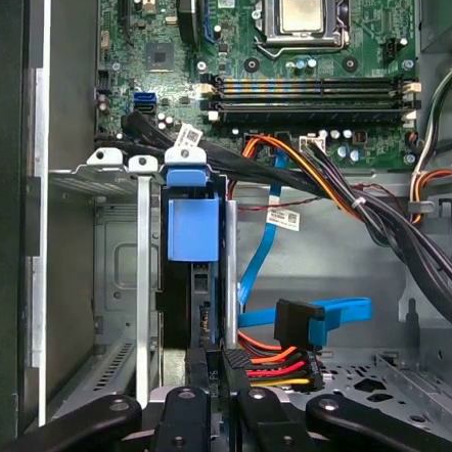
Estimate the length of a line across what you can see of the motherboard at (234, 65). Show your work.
True size ≈ 24.4 cm
Edge pixels: (98, 65), (415, 65)
Size in pixels = 415 - 98 = 317 px
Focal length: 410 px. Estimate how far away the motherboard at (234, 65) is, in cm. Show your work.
Depth = focal length * true size / size in pixels = 410 * 24.4 / 317 = 31.6 cm
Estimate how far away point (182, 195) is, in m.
0.174
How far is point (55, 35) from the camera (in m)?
0.214
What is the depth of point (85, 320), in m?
0.291
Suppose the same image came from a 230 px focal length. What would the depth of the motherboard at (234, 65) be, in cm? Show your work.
Depth = focal length * true size / size in pixels = 230 * 24.4 / 317 = 17.7 cm
